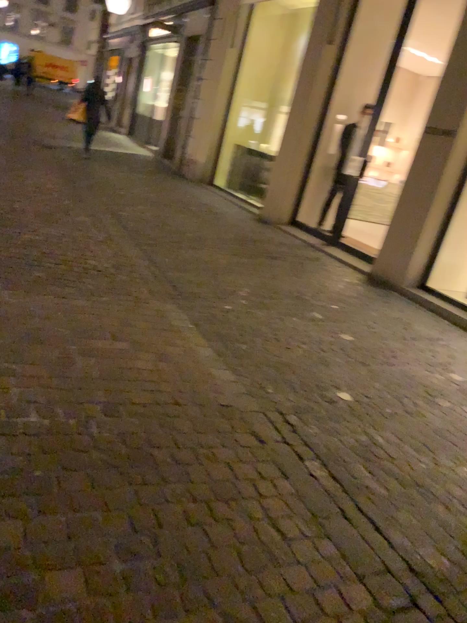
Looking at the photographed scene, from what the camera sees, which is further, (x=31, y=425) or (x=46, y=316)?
(x=46, y=316)

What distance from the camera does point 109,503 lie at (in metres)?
1.74

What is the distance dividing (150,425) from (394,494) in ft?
3.66

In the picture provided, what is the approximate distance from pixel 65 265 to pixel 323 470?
2509mm

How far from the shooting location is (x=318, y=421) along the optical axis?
2725mm

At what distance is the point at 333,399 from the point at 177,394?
97cm

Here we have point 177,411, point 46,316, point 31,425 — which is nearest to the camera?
point 31,425

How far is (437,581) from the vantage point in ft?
6.03

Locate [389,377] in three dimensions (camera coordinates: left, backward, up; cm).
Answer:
(-106, -349, -49)

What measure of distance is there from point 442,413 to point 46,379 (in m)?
2.33

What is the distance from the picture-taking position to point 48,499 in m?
1.68

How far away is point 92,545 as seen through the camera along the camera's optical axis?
1559 mm

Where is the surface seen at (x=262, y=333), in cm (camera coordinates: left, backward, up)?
(-21, -368, -21)

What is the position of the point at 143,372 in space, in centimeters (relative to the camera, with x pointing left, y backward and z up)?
(46, -267, -35)

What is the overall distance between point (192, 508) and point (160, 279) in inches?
103

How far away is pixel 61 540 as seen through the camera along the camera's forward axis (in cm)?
154

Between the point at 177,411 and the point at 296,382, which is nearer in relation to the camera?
the point at 177,411

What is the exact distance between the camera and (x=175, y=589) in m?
1.51

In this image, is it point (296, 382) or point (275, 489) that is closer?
point (275, 489)

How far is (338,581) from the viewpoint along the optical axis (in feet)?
5.65

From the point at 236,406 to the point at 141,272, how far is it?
1975 mm

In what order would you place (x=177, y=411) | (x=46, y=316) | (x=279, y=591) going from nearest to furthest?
(x=279, y=591) → (x=177, y=411) → (x=46, y=316)

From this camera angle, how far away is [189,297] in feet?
13.2
